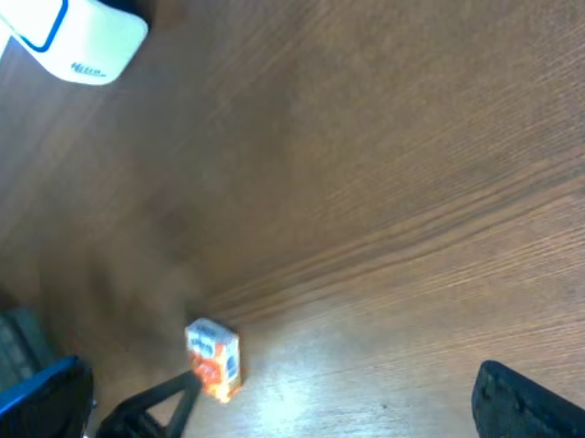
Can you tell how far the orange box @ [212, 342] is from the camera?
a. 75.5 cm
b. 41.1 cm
b
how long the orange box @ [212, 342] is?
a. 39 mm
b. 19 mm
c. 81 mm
c
